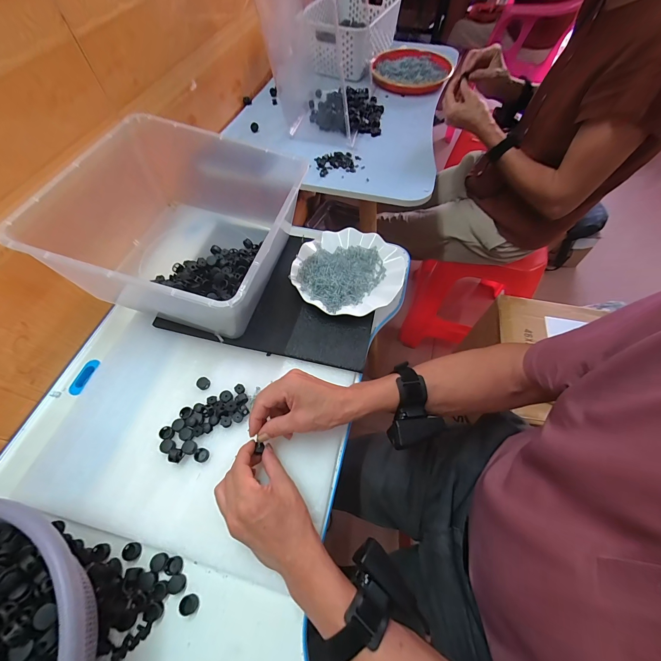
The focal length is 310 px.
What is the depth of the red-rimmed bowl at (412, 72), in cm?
86.5
